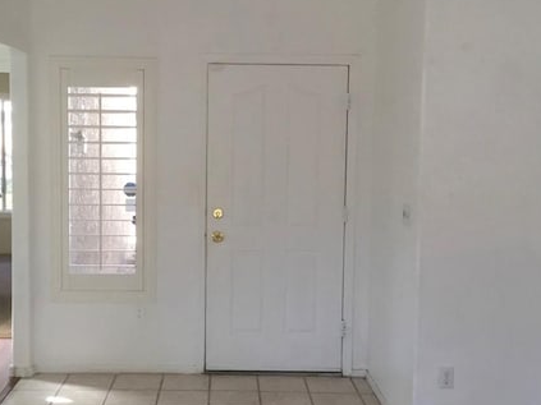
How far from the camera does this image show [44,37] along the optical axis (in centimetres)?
383

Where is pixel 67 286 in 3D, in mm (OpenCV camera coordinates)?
(-1303, 541, 3972)

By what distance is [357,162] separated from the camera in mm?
4043

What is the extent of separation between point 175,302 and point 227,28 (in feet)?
5.78

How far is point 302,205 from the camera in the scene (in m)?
4.04

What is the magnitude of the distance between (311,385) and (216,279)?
88 centimetres

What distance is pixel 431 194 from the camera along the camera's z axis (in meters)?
3.06

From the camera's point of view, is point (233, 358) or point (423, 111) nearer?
point (423, 111)

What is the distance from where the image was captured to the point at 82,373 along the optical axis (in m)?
3.99

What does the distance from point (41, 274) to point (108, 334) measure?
575mm

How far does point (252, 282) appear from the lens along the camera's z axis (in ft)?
13.3

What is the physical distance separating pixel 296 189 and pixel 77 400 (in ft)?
5.98

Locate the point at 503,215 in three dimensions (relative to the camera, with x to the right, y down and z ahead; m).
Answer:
(1.11, 0.06, 3.09)

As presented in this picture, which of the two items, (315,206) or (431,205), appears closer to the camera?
(431,205)

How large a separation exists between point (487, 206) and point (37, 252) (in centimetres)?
268

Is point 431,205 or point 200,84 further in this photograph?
point 200,84

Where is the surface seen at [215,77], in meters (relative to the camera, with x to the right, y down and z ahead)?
(-0.35, -0.79, 3.94)

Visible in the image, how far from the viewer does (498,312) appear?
312cm

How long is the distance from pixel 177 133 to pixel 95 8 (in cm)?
92

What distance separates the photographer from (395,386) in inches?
136

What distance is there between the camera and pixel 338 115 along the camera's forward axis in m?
4.01
